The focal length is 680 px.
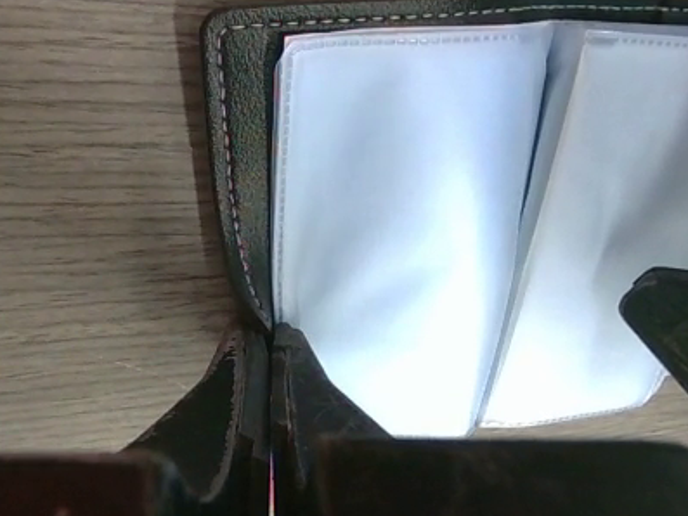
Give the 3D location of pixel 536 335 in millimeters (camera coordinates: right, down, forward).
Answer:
(46, 18, 167)

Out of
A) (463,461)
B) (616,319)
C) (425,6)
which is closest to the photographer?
(463,461)

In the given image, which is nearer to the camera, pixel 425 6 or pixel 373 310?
pixel 425 6

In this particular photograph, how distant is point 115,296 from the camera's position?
0.443 ft

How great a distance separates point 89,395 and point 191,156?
58 mm

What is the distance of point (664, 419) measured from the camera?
0.226 meters

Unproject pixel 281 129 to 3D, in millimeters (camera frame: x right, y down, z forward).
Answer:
(-12, -24, 128)

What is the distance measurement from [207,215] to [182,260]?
1.1cm

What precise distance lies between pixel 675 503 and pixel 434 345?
12.5 centimetres

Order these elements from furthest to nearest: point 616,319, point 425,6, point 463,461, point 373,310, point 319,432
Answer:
point 616,319
point 373,310
point 425,6
point 319,432
point 463,461

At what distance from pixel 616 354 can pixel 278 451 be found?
0.126 m

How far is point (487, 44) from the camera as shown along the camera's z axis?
0.134 m

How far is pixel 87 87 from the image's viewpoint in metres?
0.115

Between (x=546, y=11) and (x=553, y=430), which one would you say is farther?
(x=553, y=430)

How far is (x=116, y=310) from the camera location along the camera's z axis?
0.136 metres

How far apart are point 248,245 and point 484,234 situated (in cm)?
5.1

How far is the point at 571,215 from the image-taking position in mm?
155

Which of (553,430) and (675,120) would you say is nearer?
(675,120)

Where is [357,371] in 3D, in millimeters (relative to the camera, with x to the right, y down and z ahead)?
(3, 26, 155)

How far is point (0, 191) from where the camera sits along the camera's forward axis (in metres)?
0.117

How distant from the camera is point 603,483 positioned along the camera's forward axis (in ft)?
0.112

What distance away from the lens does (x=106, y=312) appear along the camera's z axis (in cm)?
13.6
